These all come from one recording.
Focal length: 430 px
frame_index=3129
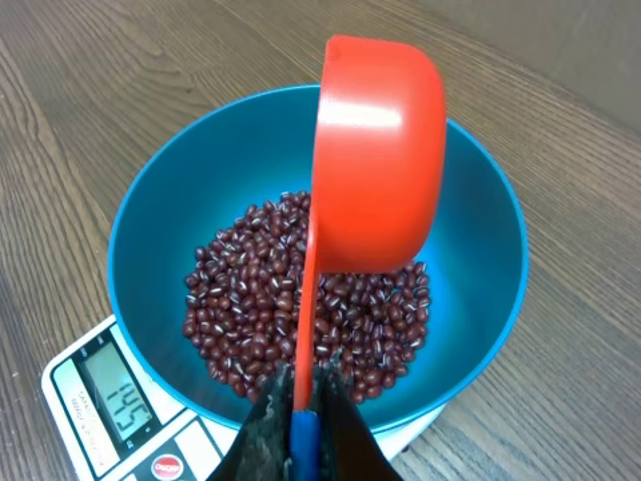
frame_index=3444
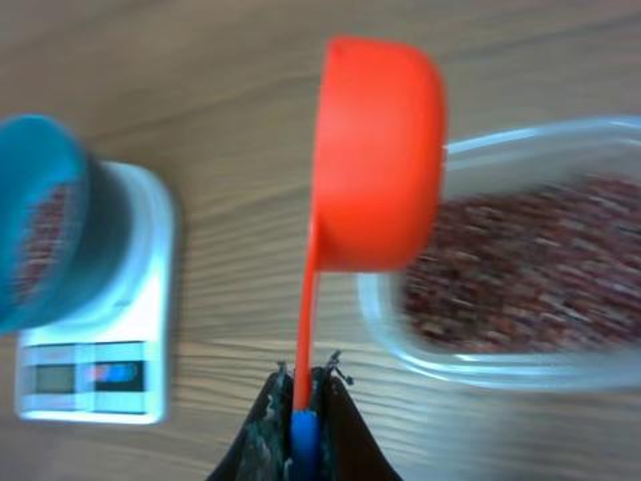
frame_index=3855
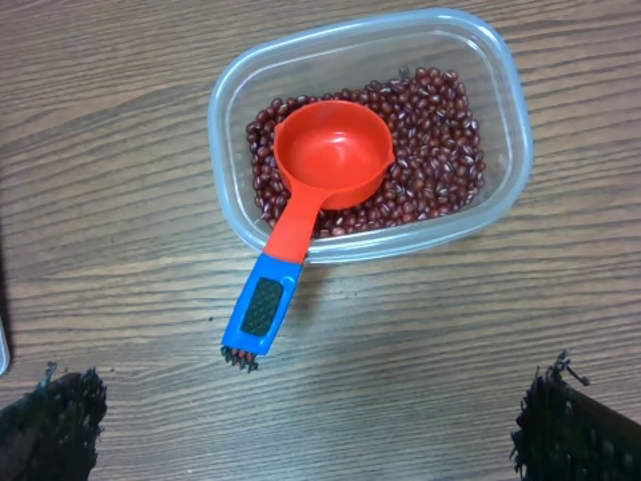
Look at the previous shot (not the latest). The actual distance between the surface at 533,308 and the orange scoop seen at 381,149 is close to 0.175 m.
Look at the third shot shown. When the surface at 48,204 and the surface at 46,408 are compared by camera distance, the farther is the surface at 48,204.
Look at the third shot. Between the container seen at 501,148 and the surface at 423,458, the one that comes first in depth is the container seen at 501,148.
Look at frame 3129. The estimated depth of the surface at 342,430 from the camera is 0.067 m.
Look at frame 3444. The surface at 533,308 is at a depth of 0.230 m.
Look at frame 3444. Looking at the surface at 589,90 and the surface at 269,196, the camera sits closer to the surface at 589,90.
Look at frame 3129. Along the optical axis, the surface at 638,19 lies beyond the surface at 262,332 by 0.106 m.
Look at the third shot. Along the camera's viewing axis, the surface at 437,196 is 0.251 m out.
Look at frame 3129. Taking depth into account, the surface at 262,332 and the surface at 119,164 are 0.219 m apart.
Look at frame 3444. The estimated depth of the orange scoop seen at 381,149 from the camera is 0.097 m.
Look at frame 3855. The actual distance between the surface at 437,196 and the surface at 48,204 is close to 0.265 m.
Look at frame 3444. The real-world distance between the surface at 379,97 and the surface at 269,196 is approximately 0.256 m.
